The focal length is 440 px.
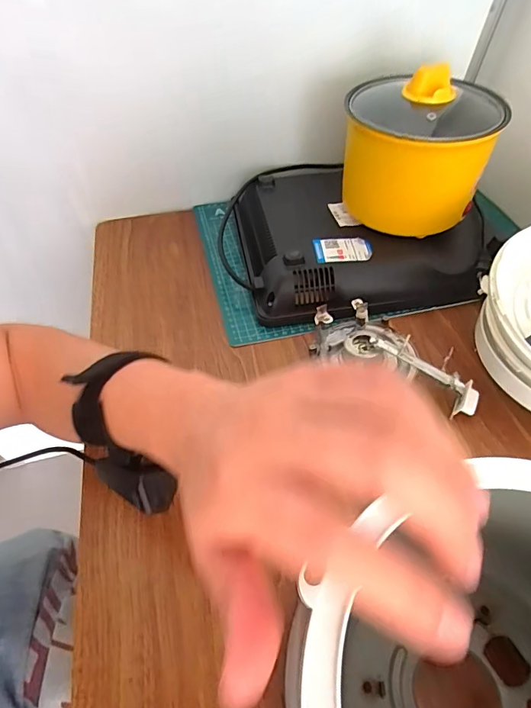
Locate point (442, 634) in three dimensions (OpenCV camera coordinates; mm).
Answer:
(52, 83, 129)

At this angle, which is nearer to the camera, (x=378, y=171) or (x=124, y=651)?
(x=124, y=651)

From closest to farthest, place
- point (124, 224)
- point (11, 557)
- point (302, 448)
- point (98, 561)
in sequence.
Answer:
1. point (302, 448)
2. point (98, 561)
3. point (11, 557)
4. point (124, 224)

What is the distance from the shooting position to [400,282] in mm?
519

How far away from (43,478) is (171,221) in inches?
34.14

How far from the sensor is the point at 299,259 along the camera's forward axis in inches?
19.44

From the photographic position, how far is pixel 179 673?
29.4 cm

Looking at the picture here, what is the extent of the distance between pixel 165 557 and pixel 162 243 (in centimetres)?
42.6

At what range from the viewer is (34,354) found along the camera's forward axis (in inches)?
13.10

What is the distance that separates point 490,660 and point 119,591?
25.6cm

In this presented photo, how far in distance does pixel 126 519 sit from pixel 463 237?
0.48 m

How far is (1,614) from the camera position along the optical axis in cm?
38.0

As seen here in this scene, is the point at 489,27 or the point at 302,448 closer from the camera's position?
the point at 302,448

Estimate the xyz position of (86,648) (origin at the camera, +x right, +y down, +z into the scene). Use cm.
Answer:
(-12.4, 20.5, 30.4)

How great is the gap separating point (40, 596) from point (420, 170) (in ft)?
1.79

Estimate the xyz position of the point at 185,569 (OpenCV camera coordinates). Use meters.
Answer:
(-0.061, 0.163, 0.331)

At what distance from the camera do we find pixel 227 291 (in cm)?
55.5

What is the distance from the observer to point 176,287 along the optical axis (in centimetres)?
56.2

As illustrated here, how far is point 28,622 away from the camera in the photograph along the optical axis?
0.38m

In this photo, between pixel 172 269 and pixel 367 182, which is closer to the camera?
pixel 367 182

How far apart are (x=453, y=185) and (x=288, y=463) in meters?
0.42

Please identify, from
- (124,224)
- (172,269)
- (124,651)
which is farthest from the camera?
(124,224)

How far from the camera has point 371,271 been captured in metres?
0.51
